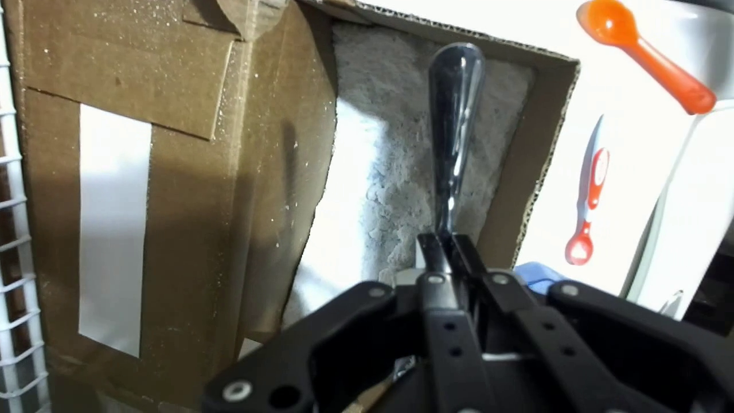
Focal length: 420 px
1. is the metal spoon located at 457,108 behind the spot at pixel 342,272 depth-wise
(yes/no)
no
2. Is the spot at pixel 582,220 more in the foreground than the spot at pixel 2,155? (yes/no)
no
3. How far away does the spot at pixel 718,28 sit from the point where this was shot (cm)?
41.2
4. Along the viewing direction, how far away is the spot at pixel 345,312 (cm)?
10.9
